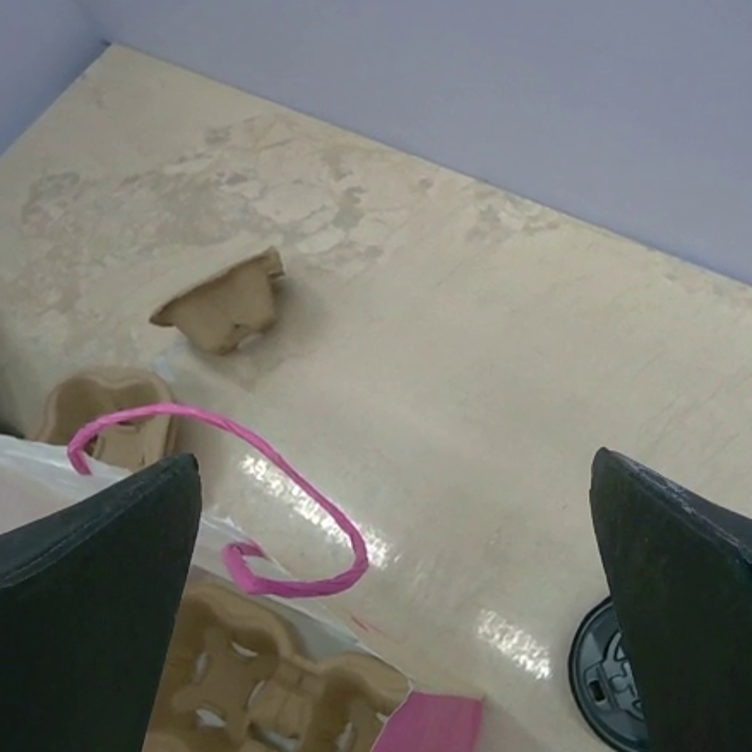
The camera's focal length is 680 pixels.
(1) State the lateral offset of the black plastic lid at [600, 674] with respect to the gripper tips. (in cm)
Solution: 12.1 cm right.
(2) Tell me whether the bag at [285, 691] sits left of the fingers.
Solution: Yes.
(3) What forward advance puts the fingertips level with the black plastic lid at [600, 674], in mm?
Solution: 41 mm.
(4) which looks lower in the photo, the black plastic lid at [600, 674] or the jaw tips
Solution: The black plastic lid at [600, 674].
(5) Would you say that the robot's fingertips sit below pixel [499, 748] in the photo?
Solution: No.
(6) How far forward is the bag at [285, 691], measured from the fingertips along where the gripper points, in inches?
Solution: 1.5 in.
